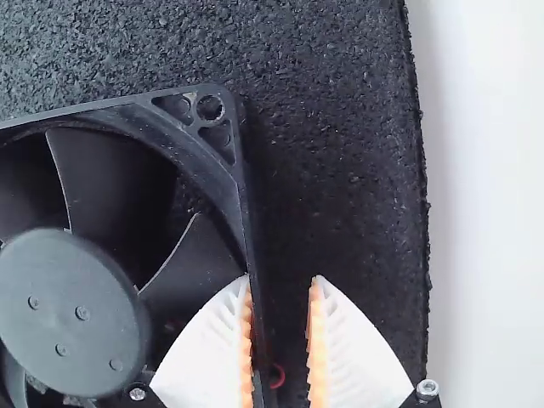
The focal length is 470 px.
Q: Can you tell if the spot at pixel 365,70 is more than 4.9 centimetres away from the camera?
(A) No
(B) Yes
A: (B)
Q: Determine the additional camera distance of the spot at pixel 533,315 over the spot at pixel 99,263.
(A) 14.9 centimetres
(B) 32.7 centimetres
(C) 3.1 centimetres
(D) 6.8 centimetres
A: (C)
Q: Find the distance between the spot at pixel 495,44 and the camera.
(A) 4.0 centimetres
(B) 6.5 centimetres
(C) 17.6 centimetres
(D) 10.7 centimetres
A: (D)
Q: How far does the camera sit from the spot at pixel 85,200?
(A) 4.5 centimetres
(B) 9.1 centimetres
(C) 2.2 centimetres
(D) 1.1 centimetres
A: (B)
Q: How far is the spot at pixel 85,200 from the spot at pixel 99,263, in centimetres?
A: 1.4 centimetres.
